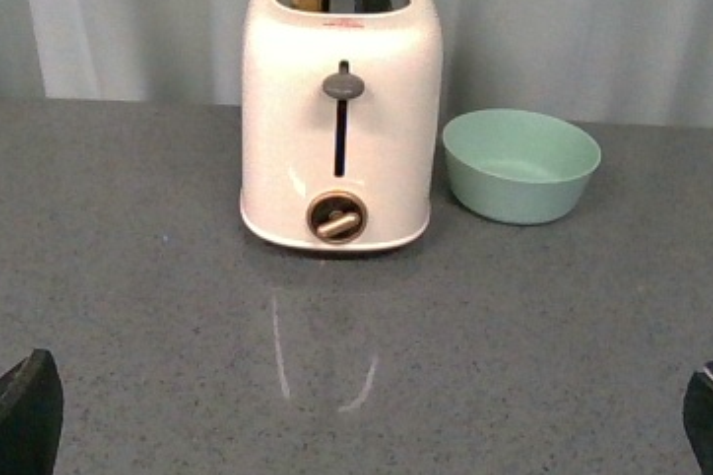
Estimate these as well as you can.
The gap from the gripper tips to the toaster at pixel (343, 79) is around 36 cm.
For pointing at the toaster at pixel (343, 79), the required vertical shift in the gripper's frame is down.
